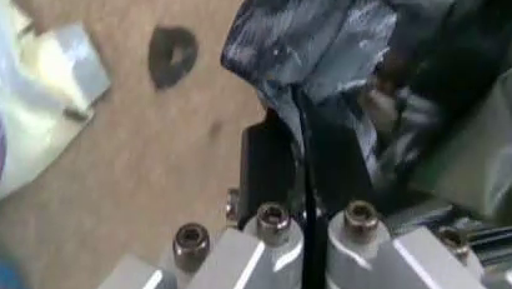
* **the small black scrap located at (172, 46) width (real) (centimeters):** 6
